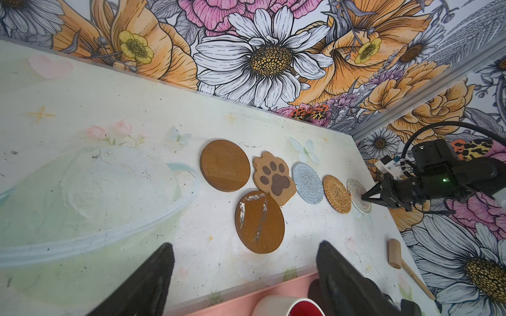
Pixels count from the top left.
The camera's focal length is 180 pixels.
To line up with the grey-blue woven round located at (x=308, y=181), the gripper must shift right.
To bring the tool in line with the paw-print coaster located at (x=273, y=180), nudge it right.
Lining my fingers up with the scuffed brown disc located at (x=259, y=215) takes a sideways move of three centimetres to the right.
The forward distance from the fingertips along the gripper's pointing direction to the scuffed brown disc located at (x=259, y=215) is twenty centimetres.
